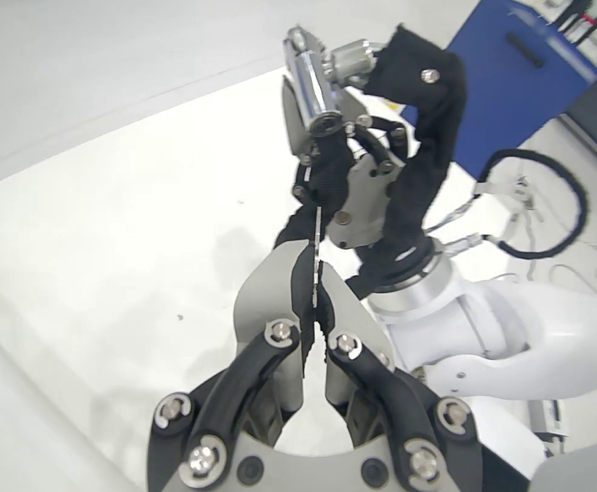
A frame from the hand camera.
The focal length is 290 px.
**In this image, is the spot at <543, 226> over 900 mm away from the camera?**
yep

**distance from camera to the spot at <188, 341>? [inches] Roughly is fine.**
The spot at <188, 341> sits about 11 in away.

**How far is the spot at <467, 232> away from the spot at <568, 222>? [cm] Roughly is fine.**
Just about 234 cm.

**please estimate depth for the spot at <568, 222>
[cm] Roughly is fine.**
I'd estimate 207 cm.

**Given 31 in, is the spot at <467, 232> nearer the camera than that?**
yep

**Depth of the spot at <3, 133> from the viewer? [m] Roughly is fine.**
1.01 m, roughly.

